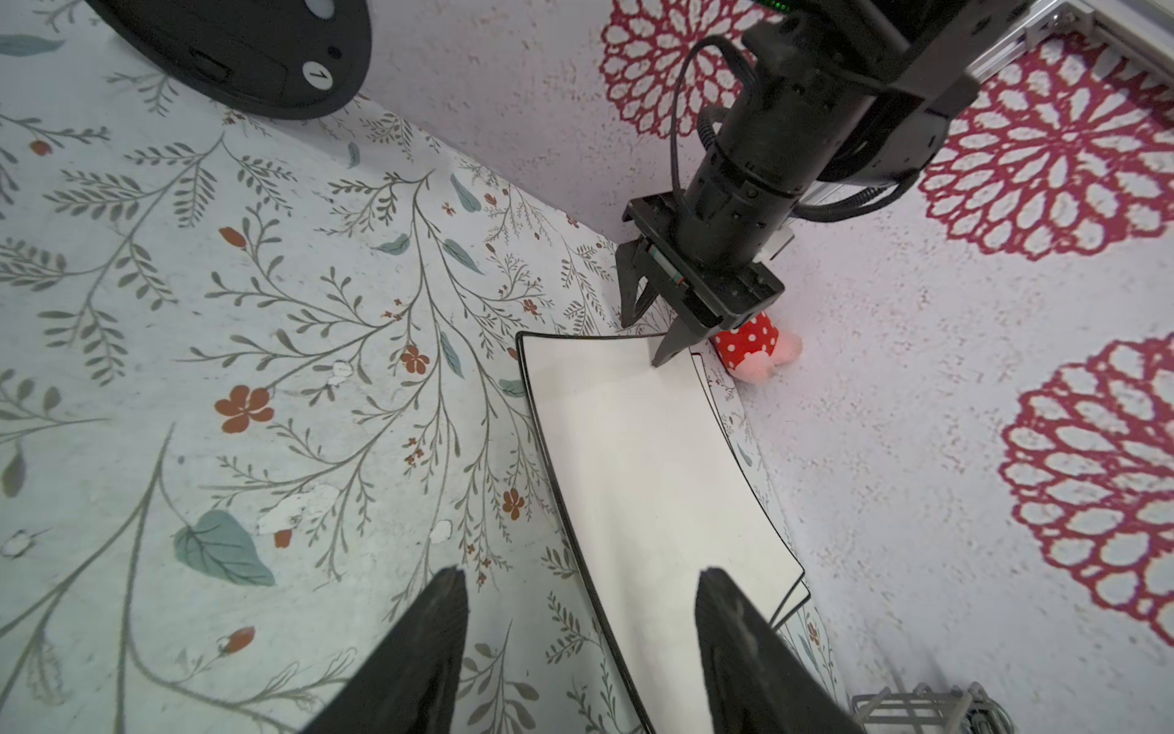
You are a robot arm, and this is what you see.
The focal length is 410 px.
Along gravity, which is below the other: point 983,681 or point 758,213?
It's point 983,681.

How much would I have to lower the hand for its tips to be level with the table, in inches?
I'd estimate 4.5 inches.

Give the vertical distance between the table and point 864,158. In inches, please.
Its height is 8.1 inches.

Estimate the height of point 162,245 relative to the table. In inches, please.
It's 0.0 inches up.

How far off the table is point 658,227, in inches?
Its height is 4.1 inches.

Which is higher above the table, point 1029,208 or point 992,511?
It's point 1029,208.

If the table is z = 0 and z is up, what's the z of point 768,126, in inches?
It's 7.2 inches up.

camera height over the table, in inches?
It's 7.6 inches up.

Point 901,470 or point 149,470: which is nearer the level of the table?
Point 149,470 is lower.

